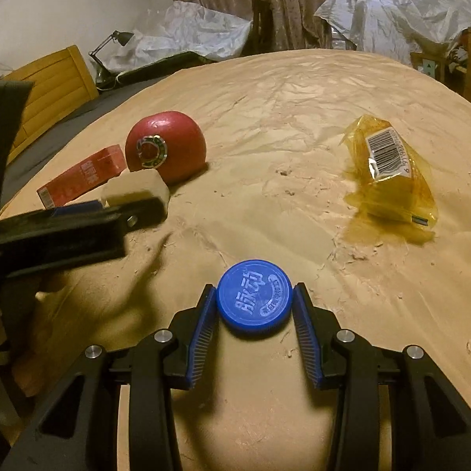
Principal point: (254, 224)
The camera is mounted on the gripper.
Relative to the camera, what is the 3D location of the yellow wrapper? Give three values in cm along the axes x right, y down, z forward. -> [8.1, -2.3, 12.3]
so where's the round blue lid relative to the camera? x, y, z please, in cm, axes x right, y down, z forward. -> [0.0, 2.9, 11.0]
